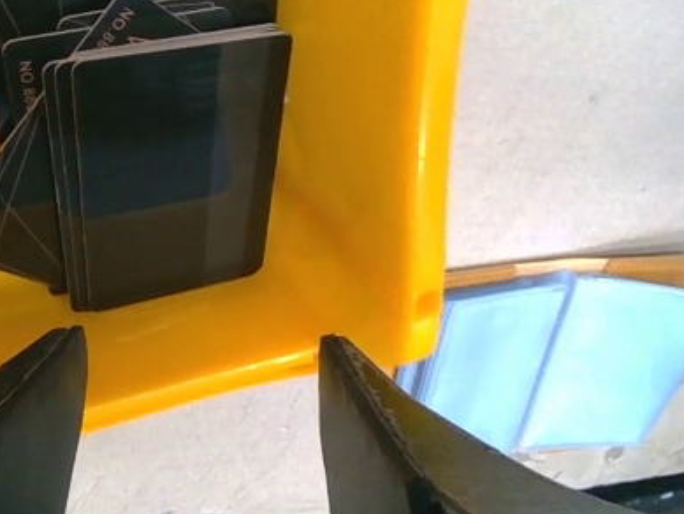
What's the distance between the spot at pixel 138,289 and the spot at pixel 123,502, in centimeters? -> 10.4 cm.
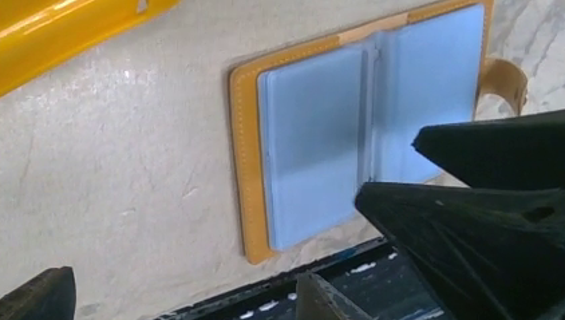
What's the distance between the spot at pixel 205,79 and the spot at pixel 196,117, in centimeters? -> 1.6 cm.
